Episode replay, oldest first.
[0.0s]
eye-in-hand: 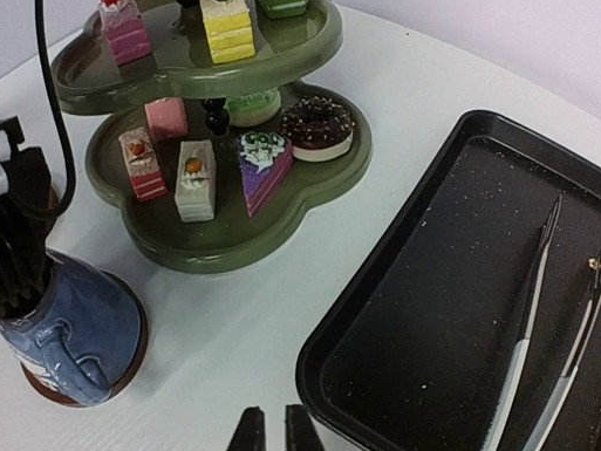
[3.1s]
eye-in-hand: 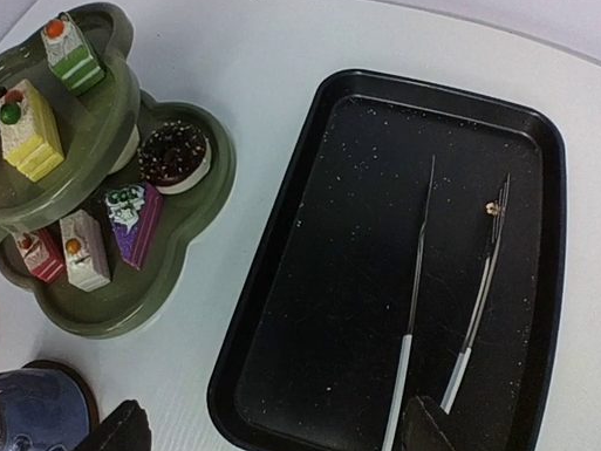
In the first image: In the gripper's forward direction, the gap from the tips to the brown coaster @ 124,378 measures 11.2 cm.
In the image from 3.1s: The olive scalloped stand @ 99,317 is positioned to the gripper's left.
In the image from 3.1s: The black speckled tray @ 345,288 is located 22.0 cm from the end effector's fingertips.
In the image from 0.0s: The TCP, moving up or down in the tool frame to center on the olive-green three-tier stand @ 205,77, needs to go 6.4 cm up.
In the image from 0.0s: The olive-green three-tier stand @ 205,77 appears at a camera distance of 20.8 cm.
